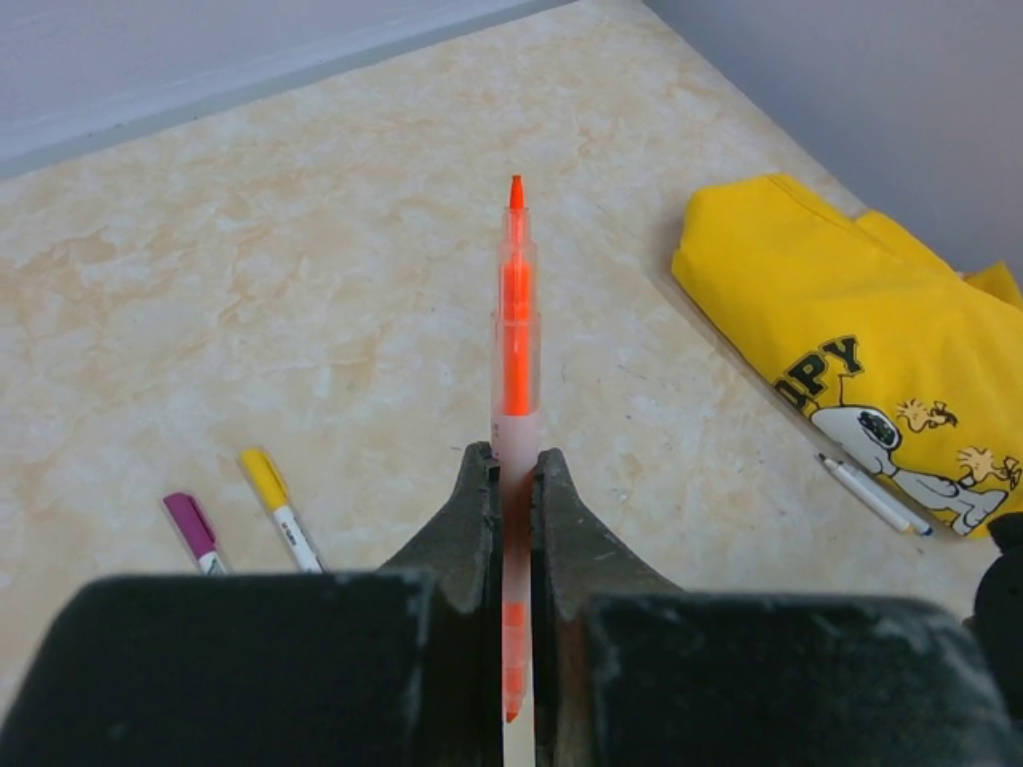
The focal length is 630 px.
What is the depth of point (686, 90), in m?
0.668
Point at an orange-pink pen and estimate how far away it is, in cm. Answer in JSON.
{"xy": [517, 320], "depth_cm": 11.1}
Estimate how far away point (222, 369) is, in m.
0.407
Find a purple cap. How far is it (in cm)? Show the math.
Pixel: (186, 512)
Edge pixels: (176, 493), (208, 552)
Size in pixels = sqrt((208 - 176)^2 + (552 - 493)^2) = 67 px
Real size: about 4.0 cm
Depth = focal length * real size / size in pixels = 630 * 4.0 / 67 = 37.6 cm
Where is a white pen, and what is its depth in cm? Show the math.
Pixel: (860, 486)
Edge pixels: (821, 454), (922, 534)
Size in pixels = sqrt((922 - 821)^2 + (534 - 454)^2) = 129 px
Real size: about 9.7 cm
Depth = focal length * real size / size in pixels = 630 * 9.7 / 129 = 47.4 cm
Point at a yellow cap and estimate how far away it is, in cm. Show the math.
Pixel: (258, 462)
Edge pixels: (249, 449), (281, 505)
Size in pixels = sqrt((281 - 249)^2 + (505 - 449)^2) = 64 px
Real size: about 4.0 cm
Depth = focal length * real size / size in pixels = 630 * 4.0 / 64 = 39.4 cm
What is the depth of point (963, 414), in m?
0.452
